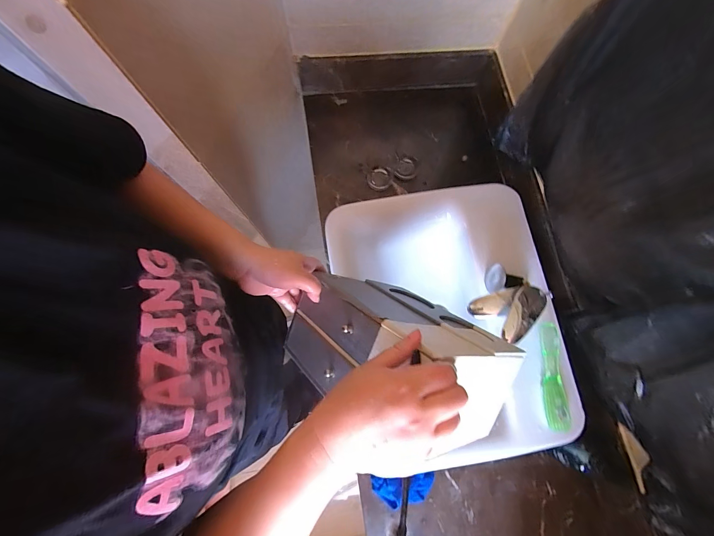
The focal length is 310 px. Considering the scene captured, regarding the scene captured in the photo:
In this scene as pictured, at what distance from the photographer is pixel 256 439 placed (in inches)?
17.16

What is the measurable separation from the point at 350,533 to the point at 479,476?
0.88 meters

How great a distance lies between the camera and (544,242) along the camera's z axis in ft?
2.30

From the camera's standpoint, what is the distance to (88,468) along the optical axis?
16.7 centimetres

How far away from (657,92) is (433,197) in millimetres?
369

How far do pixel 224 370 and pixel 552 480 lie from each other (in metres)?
0.74

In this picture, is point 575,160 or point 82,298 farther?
point 575,160

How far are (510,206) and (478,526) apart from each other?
672 millimetres

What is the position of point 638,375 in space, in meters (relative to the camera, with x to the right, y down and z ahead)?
(0.428, 0.163, 0.470)

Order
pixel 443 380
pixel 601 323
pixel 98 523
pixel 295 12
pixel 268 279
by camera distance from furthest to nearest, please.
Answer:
pixel 295 12, pixel 601 323, pixel 268 279, pixel 443 380, pixel 98 523

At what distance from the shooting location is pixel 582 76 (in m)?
0.49

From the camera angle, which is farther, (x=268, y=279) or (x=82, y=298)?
(x=268, y=279)

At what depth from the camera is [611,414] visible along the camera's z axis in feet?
1.86

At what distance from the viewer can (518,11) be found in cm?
69.0

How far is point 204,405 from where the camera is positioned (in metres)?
0.23

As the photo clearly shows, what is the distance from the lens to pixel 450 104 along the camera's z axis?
85.2 centimetres

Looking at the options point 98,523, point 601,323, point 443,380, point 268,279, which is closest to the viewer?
point 98,523

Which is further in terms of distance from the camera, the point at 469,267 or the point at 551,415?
the point at 469,267

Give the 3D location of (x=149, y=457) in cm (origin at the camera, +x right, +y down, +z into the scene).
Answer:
(-12.9, 11.7, 19.1)

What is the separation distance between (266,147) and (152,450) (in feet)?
2.68

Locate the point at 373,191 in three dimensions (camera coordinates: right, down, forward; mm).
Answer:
(40, -193, 773)

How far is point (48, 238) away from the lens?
0.569ft

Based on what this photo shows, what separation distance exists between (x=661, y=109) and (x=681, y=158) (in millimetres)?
74
